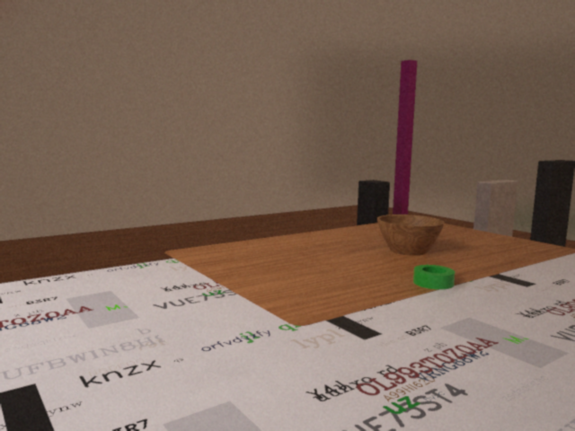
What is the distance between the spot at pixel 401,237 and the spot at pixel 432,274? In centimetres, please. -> About 16 cm.
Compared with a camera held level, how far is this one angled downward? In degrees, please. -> About 10 degrees.
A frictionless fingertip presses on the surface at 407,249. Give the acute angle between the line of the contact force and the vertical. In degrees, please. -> About 59 degrees.
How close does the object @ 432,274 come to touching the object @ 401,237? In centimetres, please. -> About 10 cm.
